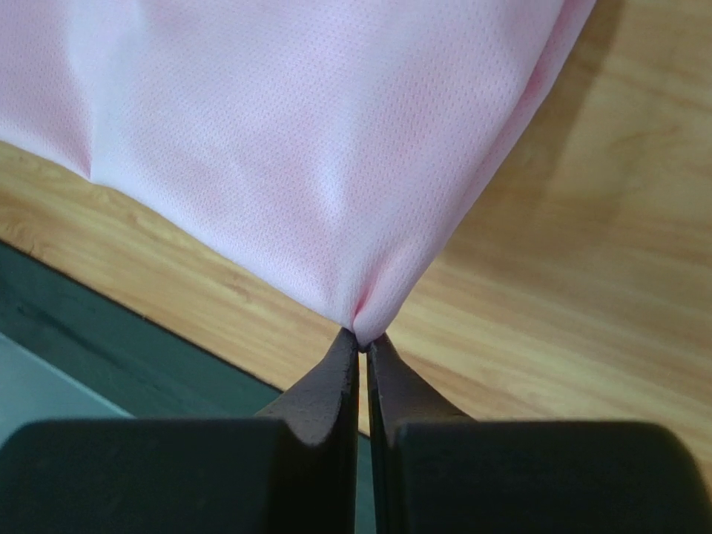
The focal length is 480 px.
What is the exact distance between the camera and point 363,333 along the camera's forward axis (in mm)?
124

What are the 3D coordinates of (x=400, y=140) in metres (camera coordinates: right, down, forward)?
(0.012, -0.033, 0.124)

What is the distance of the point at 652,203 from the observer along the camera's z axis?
130 mm

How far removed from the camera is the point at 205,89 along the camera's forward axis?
15.2 centimetres

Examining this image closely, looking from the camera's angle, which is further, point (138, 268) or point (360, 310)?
point (138, 268)

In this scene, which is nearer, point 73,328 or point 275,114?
point 275,114

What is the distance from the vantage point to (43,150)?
0.598 feet

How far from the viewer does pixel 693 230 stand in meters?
0.13

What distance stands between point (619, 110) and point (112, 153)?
16.4 centimetres

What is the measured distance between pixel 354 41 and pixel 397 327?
0.11 meters

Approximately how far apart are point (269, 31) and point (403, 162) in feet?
0.19

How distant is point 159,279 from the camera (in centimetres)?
27.2

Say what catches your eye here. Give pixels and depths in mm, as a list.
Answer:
- cloth (279, 133): 143 mm

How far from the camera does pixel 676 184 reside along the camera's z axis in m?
0.12

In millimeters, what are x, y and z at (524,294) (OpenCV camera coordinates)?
(59, 10, 164)

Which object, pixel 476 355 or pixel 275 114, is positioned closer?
pixel 275 114

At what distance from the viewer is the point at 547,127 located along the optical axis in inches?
5.27
